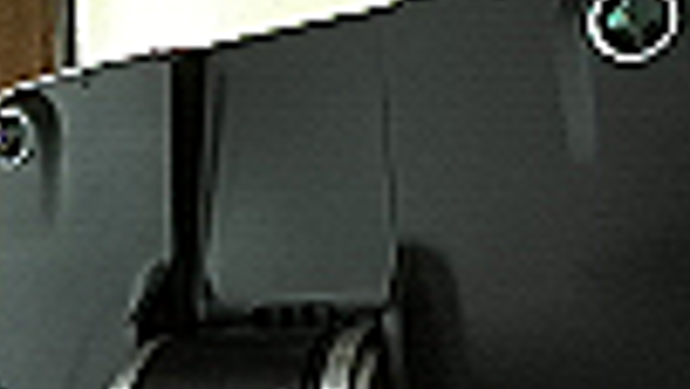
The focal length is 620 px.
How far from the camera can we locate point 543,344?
397mm

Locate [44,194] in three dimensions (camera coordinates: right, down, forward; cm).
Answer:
(-26.6, -0.1, 56.6)

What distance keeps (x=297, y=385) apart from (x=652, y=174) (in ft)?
0.838

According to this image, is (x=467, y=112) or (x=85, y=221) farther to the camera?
(x=85, y=221)

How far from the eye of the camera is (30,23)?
94.1cm

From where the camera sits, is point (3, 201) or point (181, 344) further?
point (3, 201)

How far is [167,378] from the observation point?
40.0 centimetres

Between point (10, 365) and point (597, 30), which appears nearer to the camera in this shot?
point (597, 30)

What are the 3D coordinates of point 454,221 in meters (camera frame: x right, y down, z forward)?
(0.075, 0.019, 0.422)

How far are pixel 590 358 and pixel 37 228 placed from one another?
469 mm

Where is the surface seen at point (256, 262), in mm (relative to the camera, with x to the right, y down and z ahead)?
(-71, 55, 505)

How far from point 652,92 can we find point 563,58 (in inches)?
2.37

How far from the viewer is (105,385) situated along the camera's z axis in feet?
1.713

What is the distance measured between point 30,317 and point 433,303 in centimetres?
36.6

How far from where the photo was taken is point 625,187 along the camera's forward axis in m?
0.386

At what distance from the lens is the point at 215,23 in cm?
82.9

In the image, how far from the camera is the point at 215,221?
1.714 ft

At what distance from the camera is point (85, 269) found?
54.2cm

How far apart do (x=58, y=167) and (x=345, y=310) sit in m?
0.295

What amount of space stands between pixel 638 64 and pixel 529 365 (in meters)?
0.207

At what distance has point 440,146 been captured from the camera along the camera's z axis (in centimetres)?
43.0
